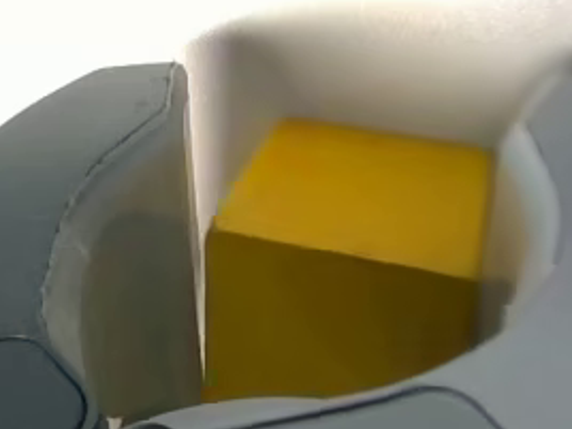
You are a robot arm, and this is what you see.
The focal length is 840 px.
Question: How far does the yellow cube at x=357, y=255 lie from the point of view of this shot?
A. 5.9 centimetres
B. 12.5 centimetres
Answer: B.

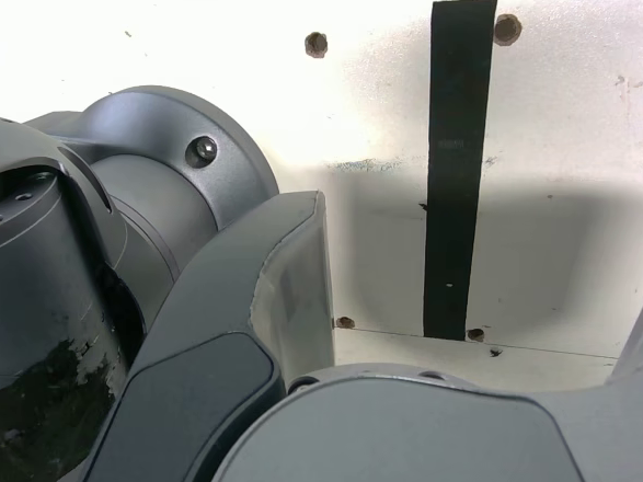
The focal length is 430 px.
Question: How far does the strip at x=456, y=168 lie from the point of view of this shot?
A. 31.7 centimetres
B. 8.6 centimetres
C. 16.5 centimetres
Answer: C.

